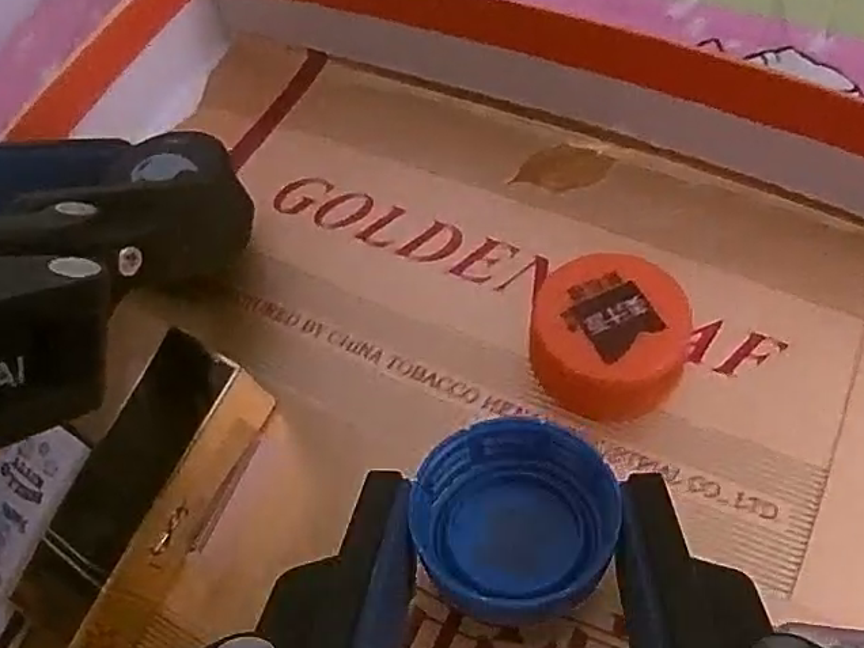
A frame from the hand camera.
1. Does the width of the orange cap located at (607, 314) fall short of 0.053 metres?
yes
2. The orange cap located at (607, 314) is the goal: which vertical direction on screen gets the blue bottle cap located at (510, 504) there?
up
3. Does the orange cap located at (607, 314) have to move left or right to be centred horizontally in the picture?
left
